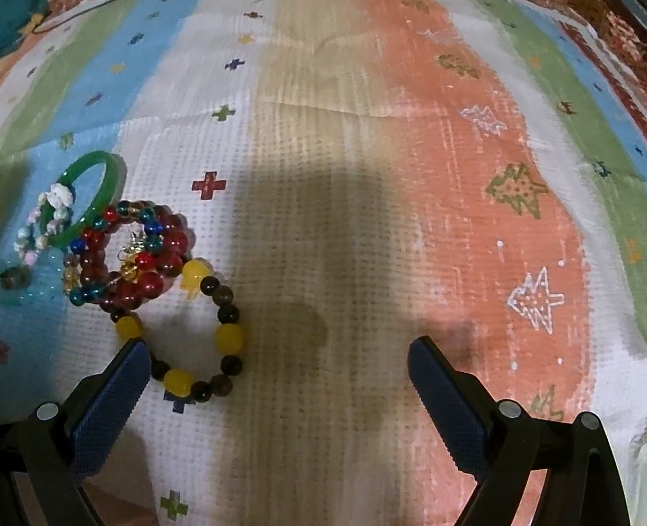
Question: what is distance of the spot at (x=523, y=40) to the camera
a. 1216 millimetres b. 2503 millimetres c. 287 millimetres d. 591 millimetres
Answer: c.

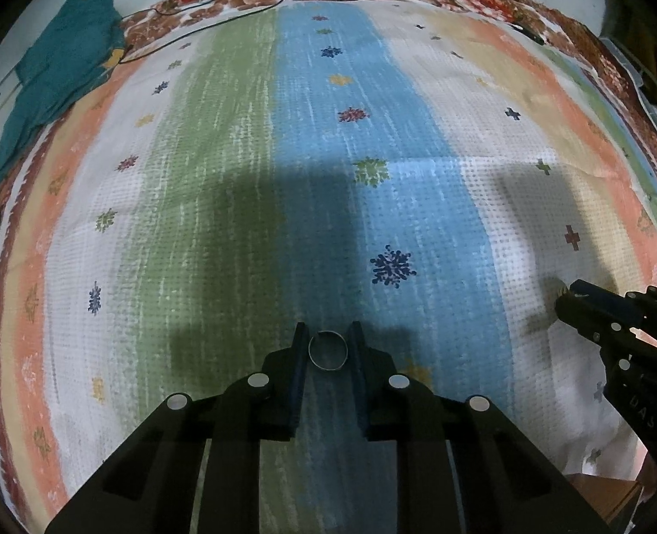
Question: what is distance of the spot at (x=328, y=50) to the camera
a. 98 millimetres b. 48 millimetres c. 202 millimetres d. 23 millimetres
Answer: c.

